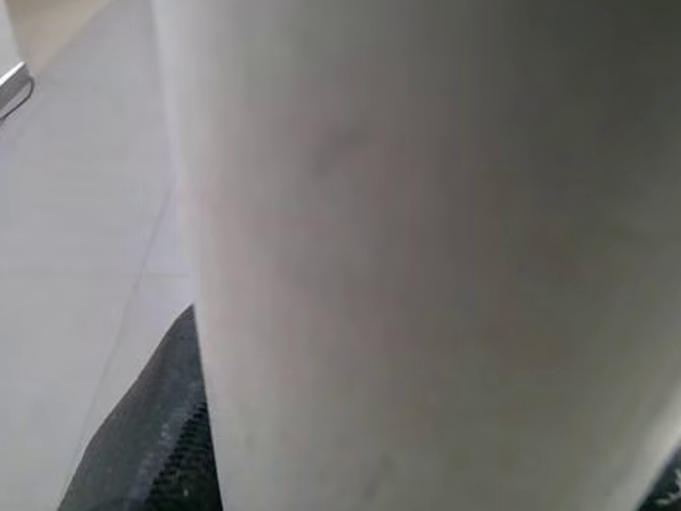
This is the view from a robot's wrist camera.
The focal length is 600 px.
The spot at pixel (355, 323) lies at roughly 0.054 m from the camera.
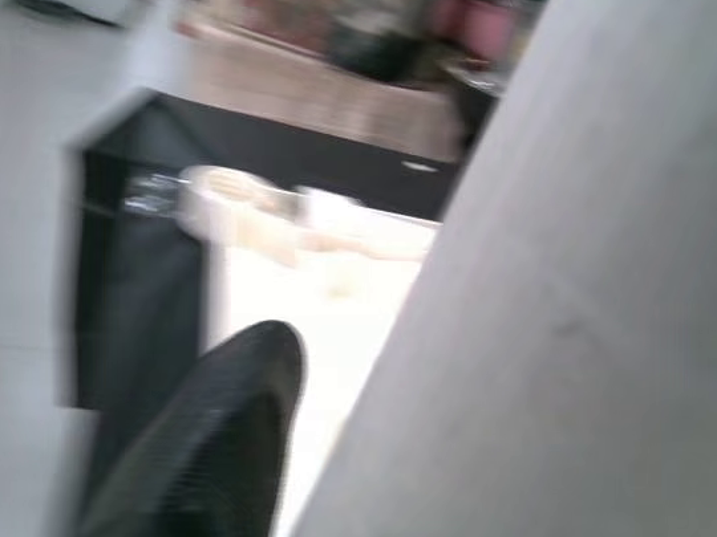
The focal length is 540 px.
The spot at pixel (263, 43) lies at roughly 0.930 m from the camera.
